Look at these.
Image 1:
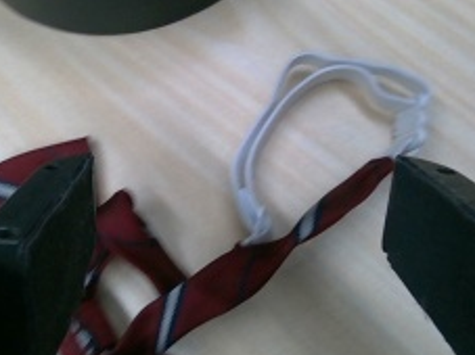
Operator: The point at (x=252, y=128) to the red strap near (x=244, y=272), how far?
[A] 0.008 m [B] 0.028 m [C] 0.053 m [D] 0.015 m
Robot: [C]
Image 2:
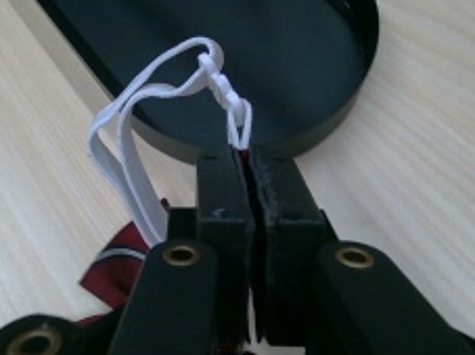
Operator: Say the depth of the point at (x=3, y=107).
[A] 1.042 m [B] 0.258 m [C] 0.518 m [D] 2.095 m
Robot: [B]
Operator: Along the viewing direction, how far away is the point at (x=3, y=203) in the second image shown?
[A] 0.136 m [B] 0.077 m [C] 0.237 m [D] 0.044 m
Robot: [C]
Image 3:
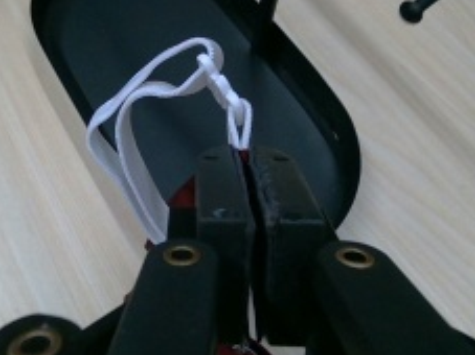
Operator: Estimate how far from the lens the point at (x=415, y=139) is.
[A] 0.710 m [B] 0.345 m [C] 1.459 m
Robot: [B]
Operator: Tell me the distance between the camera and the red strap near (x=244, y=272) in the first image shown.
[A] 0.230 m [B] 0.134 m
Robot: [B]
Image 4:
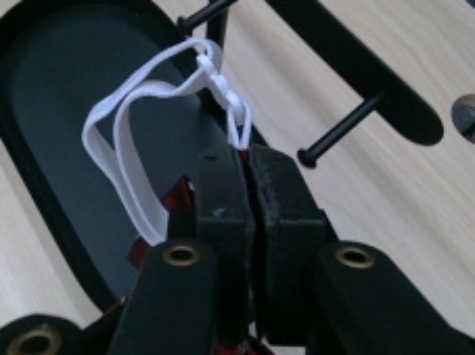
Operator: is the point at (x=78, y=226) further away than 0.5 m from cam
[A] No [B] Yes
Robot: [A]
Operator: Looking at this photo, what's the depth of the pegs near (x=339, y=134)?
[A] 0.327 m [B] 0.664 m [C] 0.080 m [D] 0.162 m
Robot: [D]
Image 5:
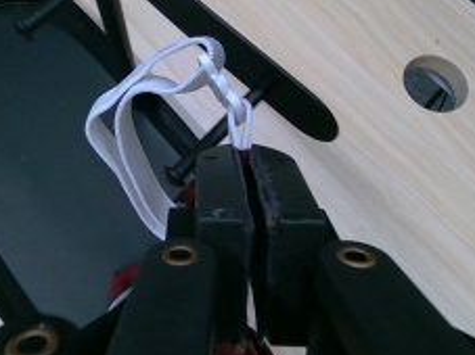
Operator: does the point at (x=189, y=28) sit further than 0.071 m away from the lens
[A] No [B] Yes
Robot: [B]
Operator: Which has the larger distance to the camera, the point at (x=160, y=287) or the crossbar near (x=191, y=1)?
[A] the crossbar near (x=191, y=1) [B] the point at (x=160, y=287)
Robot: [A]
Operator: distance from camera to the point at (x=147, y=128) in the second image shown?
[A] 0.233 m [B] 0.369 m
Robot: [A]
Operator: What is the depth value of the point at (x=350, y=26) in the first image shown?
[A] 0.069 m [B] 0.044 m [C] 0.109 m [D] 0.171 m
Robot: [D]
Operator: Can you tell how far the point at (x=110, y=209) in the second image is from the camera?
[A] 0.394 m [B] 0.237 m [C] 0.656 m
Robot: [B]
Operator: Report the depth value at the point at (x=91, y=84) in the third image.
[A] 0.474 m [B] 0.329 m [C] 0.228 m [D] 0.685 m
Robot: [B]
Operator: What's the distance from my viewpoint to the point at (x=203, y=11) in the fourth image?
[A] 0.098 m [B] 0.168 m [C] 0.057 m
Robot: [B]
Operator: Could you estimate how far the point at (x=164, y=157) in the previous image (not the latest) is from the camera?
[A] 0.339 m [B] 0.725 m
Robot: [A]
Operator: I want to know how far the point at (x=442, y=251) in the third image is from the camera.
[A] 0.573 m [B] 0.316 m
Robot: [B]
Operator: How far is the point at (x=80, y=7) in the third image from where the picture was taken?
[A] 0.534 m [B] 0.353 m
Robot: [B]
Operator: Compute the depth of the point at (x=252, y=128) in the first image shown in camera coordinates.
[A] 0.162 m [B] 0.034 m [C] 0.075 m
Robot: [A]
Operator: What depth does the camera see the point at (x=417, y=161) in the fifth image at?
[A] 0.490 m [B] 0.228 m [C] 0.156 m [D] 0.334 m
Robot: [D]
